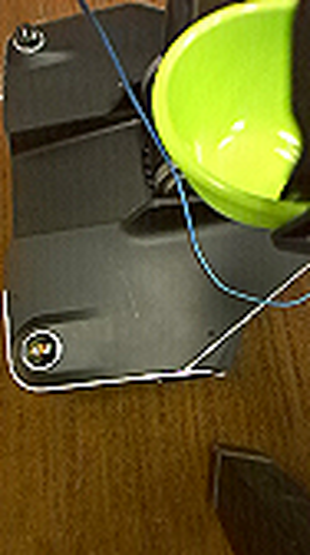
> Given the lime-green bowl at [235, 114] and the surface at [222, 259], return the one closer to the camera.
The lime-green bowl at [235, 114]
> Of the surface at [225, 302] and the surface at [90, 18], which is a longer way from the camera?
The surface at [90, 18]
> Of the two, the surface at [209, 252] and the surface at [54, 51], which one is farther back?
The surface at [54, 51]
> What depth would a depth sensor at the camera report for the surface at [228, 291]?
15.8 inches
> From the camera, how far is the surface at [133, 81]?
19.8 inches
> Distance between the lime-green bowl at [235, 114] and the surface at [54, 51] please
21.5 inches
